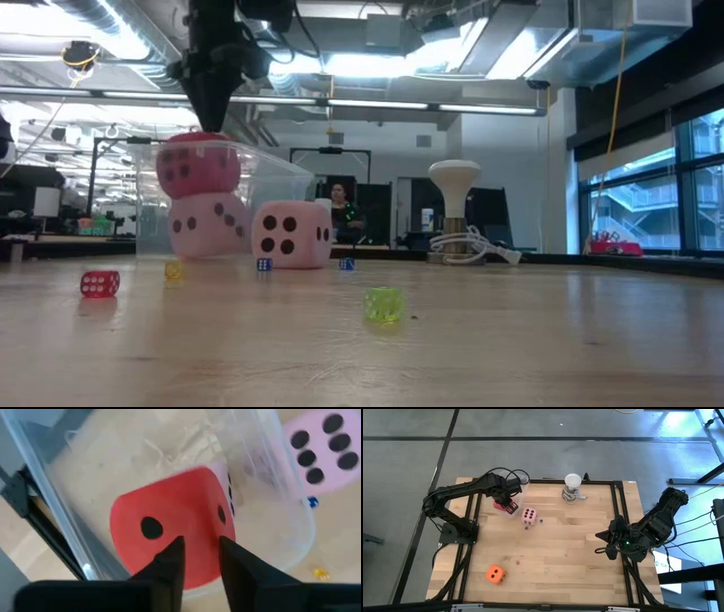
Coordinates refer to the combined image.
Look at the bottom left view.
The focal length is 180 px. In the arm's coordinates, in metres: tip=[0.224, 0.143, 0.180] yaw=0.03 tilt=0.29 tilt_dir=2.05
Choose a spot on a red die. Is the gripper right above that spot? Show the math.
Red die: at (163, 522)
Where the gripper would land: (199, 544)
Error right in the picture ≈ -0.022 m
Error up in the picture ≈ 0.013 m
Picture right, in the arm's axes = (cos(yaw), sin(yaw)) = (cos(0.03), sin(0.03)) = (1.000, 0.030)
Picture up, in the arm's axes = (-sin(yaw), cos(yaw)) = (-0.030, 1.000)
Move = error right × picture right + error up × picture up = -0.022 × (1.000, 0.030) + 0.013 × (-0.030, 1.000) = (-0.022, 0.012) m
New position = tip + move = (0.224, 0.143) + (-0.022, 0.012) = (0.202, 0.155) m
Distance to move = √((-0.022)² + 0.012²) = 0.025 m
Lined up (within 0.02 m)? 0.025 ≥ 0.02, so no
